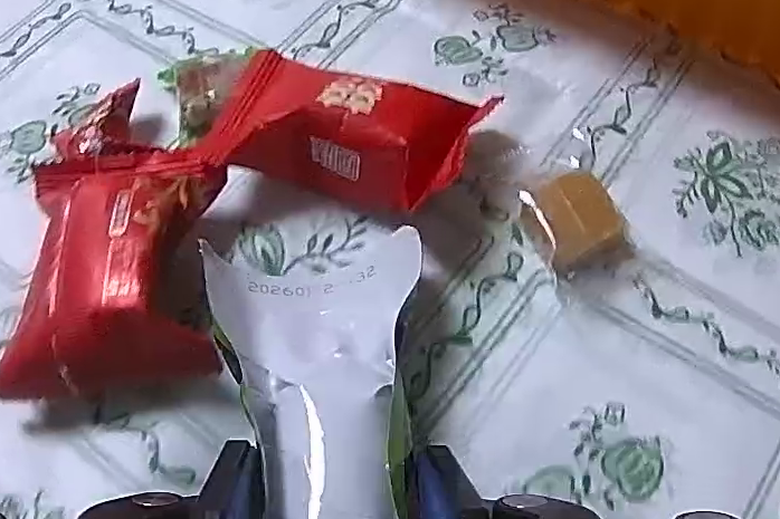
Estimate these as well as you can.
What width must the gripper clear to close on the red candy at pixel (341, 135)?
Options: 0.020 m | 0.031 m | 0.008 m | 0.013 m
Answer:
0.031 m
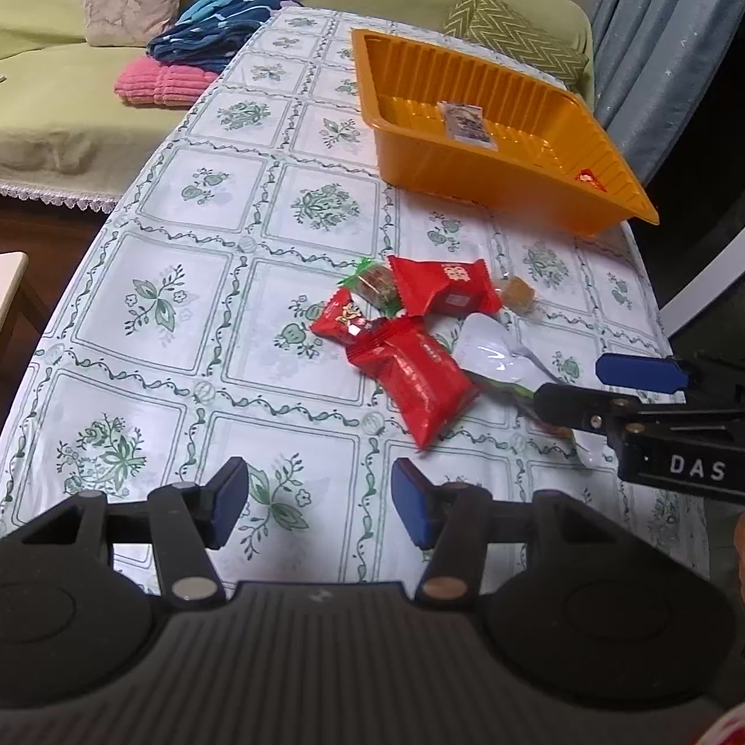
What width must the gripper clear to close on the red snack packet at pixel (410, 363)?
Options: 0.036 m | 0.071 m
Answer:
0.036 m
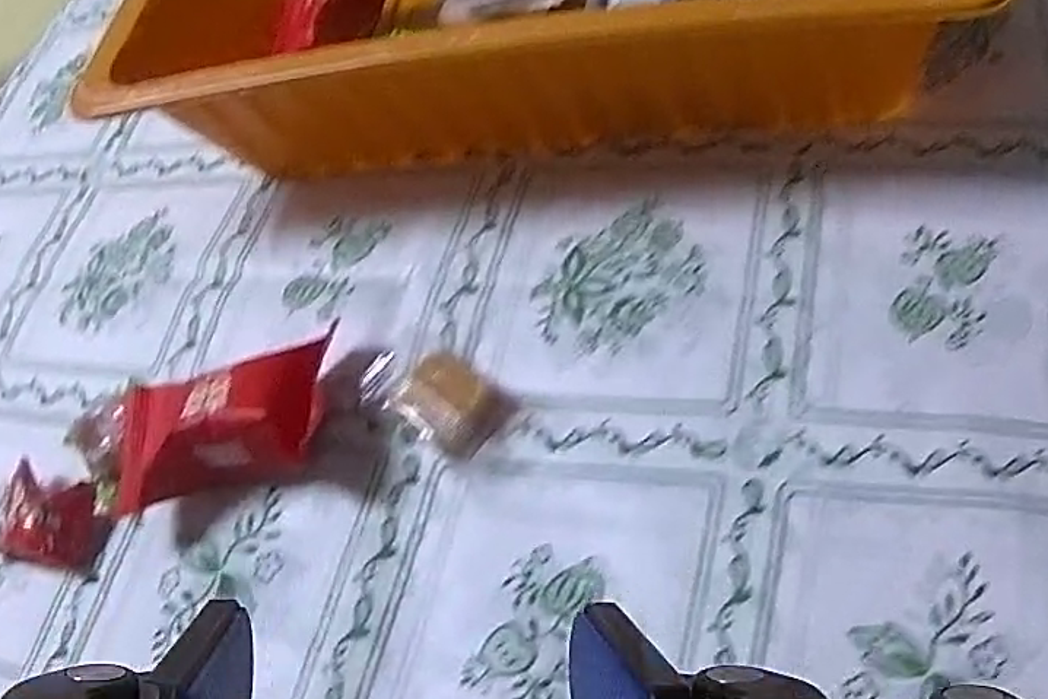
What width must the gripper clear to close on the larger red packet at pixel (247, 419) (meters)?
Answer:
0.031 m
